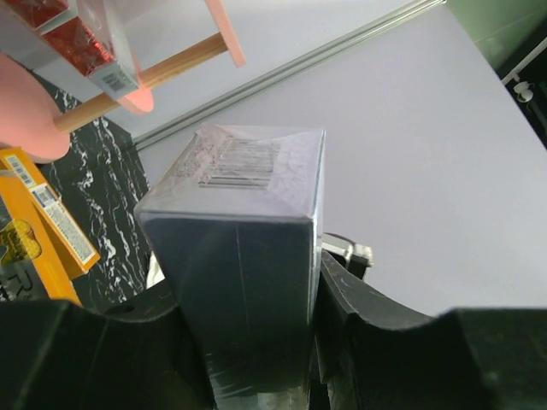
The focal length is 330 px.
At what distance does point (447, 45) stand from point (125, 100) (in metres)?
0.847

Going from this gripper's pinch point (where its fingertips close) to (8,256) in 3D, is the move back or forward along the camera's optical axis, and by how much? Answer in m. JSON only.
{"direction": "forward", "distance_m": 0.222}

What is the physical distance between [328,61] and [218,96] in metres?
0.323

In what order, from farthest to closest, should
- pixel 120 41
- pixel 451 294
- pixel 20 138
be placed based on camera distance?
pixel 451 294, pixel 20 138, pixel 120 41

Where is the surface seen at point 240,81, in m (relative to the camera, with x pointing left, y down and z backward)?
(0.094, -0.348, -0.914)

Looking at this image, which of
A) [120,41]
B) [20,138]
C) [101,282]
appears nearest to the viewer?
[120,41]

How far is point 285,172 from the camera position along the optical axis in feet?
0.254

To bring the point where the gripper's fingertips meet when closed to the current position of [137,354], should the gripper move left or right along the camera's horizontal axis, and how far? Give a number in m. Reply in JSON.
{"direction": "left", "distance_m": 0.019}

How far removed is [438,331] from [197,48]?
1.886 feet

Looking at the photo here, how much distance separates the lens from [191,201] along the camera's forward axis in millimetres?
69

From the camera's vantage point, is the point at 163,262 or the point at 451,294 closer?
the point at 163,262

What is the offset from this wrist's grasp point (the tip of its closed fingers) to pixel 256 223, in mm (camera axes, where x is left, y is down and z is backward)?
(2, -16, 84)

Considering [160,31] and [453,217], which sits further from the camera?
[453,217]

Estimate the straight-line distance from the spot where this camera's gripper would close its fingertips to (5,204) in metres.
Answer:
0.371

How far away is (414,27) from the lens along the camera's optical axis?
906 millimetres

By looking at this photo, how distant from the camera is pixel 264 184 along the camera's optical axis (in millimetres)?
74

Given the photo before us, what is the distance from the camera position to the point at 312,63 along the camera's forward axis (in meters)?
0.922

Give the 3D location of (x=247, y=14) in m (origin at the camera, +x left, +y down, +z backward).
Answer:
(0.058, -0.415, -0.706)

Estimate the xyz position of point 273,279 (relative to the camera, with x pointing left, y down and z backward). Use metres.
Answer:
(0.000, 0.016, -0.075)

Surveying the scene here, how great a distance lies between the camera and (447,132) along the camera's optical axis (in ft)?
2.793

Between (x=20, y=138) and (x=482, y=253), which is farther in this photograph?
(x=482, y=253)

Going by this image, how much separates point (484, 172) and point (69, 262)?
0.898 metres

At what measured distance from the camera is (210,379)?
94mm

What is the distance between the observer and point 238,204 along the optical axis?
68mm

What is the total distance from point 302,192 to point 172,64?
0.551 m

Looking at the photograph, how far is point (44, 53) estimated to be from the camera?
586 millimetres

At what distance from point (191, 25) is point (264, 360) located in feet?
2.384
